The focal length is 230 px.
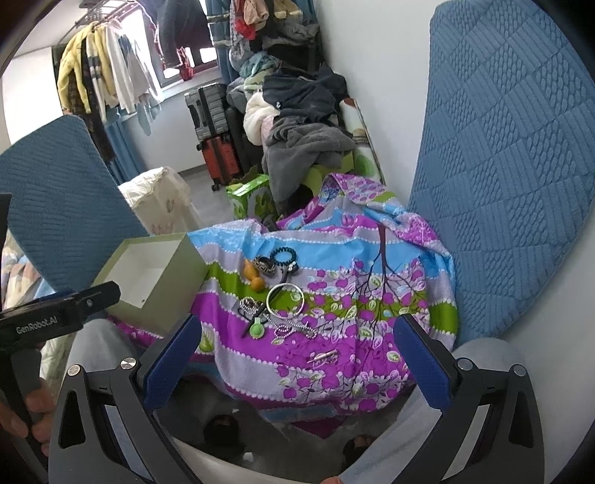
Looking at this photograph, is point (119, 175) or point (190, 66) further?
point (119, 175)

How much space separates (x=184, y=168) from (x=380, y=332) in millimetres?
2547

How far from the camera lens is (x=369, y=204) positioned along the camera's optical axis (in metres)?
0.548

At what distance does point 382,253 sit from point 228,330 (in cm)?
32.7

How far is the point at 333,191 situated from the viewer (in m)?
0.753

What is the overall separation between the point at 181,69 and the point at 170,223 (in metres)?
1.597

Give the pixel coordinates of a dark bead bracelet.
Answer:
(283, 256)

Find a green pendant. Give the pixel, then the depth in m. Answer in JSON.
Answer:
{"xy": [257, 330], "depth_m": 0.347}

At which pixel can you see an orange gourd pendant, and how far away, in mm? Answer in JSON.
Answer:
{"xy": [253, 277], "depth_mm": 418}

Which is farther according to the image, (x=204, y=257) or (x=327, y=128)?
(x=327, y=128)

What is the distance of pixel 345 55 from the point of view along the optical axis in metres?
0.780

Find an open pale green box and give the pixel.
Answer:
[156, 276]

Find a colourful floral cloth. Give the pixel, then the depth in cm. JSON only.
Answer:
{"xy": [353, 320], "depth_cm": 33.7}

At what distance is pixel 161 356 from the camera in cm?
7.3

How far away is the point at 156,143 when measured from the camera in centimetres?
194.2

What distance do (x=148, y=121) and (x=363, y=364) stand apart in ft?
6.491

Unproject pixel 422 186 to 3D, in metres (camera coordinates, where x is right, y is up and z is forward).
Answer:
(0.256, 0.125, 0.396)

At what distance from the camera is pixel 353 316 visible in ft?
1.123

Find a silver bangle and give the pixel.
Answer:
(285, 298)

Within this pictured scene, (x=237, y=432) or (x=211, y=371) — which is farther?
(x=237, y=432)

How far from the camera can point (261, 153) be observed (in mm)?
1451

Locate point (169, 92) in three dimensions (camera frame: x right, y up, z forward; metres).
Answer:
(-1.183, 1.472, 1.535)

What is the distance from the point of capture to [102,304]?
0.121 meters
